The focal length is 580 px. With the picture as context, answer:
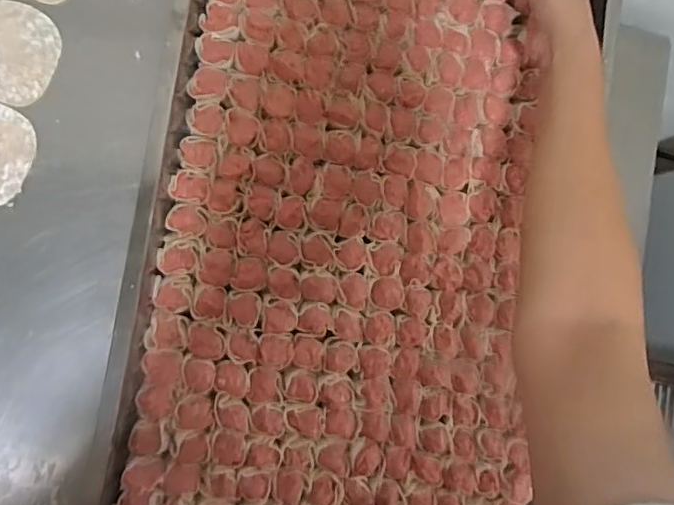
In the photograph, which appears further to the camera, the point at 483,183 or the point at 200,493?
the point at 483,183

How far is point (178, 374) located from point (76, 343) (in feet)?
0.311

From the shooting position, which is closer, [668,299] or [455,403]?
[455,403]

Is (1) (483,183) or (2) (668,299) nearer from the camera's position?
(1) (483,183)

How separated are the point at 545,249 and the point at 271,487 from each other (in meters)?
0.289

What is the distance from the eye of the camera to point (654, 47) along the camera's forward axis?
23.16 inches

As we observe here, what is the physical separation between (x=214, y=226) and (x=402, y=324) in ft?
0.593

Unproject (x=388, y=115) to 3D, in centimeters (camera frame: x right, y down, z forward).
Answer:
(4.5, -12.2, 51.4)

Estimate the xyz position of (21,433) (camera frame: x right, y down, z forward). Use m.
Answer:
(-0.261, 0.149, 0.474)

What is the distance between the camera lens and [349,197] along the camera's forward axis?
502 mm

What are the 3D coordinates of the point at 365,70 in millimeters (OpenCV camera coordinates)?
(24, -160, 506)

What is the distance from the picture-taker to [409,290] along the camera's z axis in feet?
1.661

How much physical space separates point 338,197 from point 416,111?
4.21 inches

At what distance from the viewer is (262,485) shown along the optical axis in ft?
1.550

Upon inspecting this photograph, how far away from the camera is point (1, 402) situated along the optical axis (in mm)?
474

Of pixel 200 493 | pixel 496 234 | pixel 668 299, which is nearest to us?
pixel 200 493

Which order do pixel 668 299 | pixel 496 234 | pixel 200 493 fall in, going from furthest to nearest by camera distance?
pixel 668 299, pixel 496 234, pixel 200 493

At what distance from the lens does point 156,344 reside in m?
0.470

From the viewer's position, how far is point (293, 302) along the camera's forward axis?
1.601ft

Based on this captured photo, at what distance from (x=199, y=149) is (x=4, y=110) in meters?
0.167

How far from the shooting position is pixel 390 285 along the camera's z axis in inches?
19.80

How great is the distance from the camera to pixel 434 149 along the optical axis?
1.698 feet

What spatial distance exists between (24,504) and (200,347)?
0.633 ft
